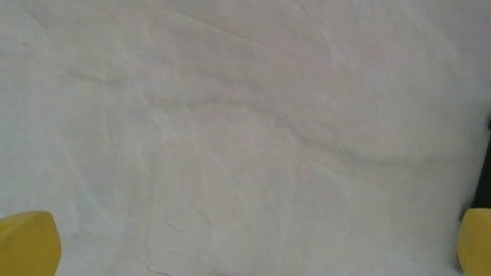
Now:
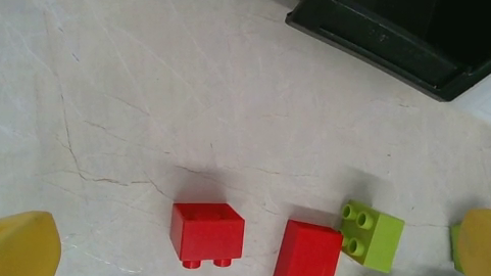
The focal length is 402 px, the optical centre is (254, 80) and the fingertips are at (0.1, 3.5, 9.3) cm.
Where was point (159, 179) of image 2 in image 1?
out of view
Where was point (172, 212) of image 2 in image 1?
out of view
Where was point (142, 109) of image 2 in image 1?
[209, 220]
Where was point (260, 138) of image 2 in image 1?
[294, 265]
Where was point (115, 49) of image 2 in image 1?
[201, 166]
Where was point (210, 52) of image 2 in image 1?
[272, 183]
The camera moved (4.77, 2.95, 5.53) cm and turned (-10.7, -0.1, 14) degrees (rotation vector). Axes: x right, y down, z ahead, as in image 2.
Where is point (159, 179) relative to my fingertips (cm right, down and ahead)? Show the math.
Same point in image 1: out of view, so can't triangulate
Estimated depth ≈ 21.7 cm
Right of the camera = (x - centre x) × depth / focal length = (159 - 254) × 21.7 / 402 = -5.1 cm
Down from the camera = (y - centre y) × depth / focal length = (179 - 80) × 21.7 / 402 = 5.3 cm
Offset = (right, down, depth) - fingertips = (-5.1, 5.3, 21.7) - (0.1, 3.5, 9.3) = (-5.2, 1.8, 12.4) cm
Would closing now pinch that exact spot? no
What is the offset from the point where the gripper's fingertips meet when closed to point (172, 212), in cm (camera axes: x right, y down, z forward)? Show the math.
Same point in image 1: out of view, so can't triangulate
Estimated depth ≈ 21.8 cm
Right of the camera = (x - centre x) × depth / focal length = (172 - 254) × 21.8 / 402 = -4.4 cm
Down from the camera = (y - centre y) × depth / focal length = (212 - 80) × 21.8 / 402 = 7.2 cm
Offset = (right, down, depth) - fingertips = (-4.4, 7.2, 21.8) - (0.1, 3.5, 9.3) = (-4.5, 3.7, 12.5) cm
Would closing now pinch that exact spot? no
